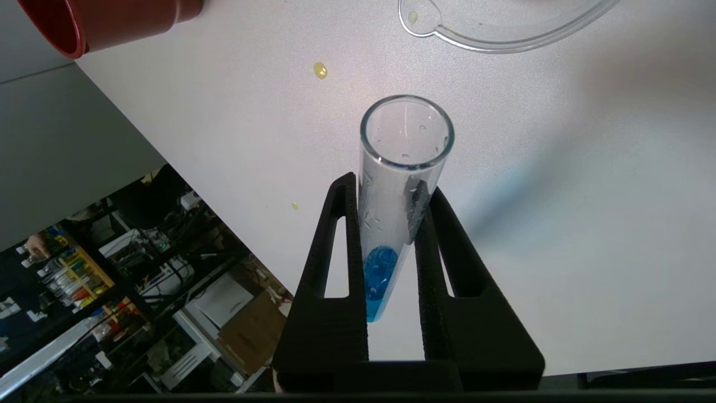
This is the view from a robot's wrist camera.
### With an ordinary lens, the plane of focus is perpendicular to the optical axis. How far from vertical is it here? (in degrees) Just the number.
39

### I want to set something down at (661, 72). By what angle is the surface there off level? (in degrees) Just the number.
0

